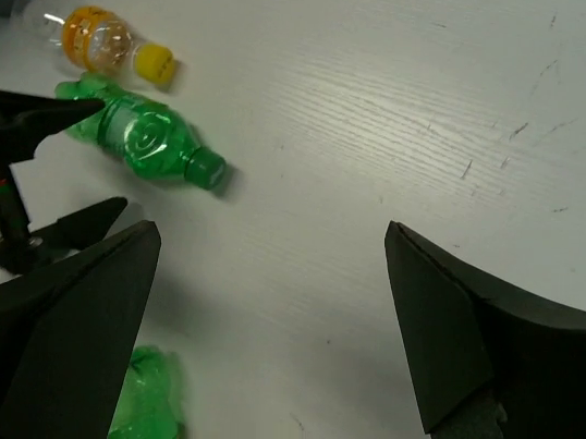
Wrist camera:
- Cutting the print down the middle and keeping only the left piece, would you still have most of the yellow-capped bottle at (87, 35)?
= yes
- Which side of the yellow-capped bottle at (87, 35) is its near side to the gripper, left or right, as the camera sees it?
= right
